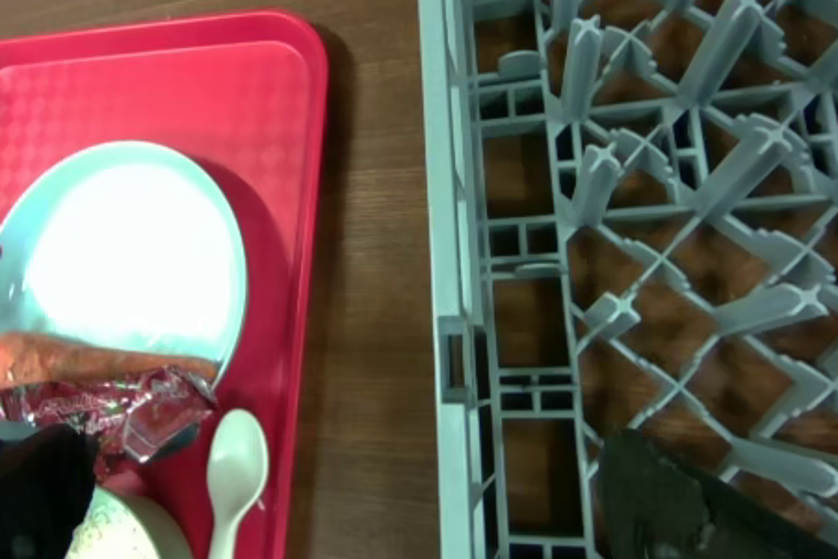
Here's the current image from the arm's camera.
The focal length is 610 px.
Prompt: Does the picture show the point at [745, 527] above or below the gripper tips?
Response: Below.

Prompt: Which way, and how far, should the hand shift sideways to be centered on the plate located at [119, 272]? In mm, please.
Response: Left: 135 millimeters.

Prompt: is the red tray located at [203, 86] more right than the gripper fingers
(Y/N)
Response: N.

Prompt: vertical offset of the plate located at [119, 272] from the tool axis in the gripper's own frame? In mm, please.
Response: Down: 102 millimeters.

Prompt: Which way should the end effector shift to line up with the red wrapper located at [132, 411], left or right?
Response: Left.

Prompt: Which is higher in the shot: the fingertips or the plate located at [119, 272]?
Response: The plate located at [119, 272].

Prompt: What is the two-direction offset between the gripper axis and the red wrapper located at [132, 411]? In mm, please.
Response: Left: 108 millimeters and down: 140 millimeters.

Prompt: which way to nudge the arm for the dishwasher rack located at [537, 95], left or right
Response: Right.

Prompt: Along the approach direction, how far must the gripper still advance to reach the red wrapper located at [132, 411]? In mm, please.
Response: 171 millimeters.

